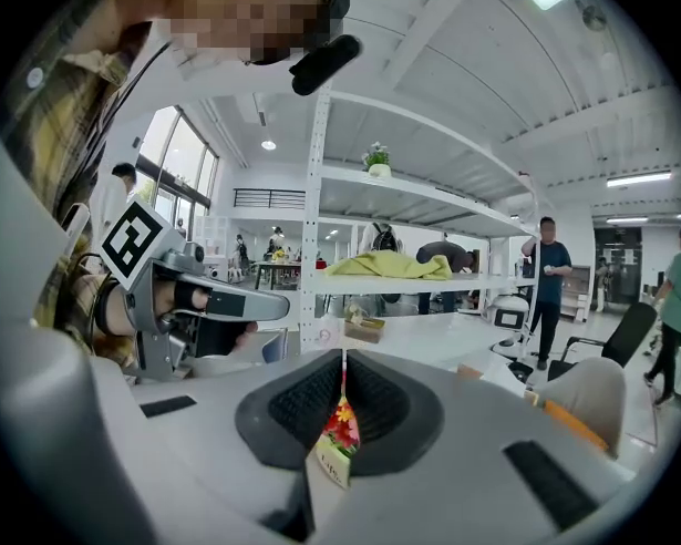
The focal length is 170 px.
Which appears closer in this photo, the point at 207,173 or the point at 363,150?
the point at 363,150

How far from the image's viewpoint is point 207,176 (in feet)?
15.293

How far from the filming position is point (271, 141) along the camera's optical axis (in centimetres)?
484.5

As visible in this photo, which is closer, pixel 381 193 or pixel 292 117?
pixel 381 193

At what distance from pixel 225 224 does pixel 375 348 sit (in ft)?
17.212

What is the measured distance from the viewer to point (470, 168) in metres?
0.971

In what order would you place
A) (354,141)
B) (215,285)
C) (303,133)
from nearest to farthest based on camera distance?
(215,285) → (354,141) → (303,133)

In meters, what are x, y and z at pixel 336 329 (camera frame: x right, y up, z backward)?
(-0.022, -0.287, -0.815)

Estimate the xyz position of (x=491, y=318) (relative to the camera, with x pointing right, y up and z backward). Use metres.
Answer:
(1.235, -0.379, -1.075)

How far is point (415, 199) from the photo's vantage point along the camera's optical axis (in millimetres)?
757

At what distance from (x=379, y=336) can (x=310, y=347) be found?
0.436 metres

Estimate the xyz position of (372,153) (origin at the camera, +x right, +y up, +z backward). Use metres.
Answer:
(0.140, 0.520, -0.634)

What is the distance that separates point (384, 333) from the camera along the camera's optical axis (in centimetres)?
102.2

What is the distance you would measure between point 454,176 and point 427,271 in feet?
3.592

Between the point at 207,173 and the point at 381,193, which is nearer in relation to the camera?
the point at 381,193

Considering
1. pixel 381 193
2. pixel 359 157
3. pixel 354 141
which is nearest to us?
pixel 381 193

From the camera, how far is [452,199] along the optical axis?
691 millimetres

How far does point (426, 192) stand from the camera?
657 millimetres

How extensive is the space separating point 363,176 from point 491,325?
1.506m

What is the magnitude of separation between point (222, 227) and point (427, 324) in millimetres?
5410

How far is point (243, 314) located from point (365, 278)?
0.670 meters

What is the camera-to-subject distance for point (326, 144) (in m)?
0.944

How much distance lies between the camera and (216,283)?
0.107 m
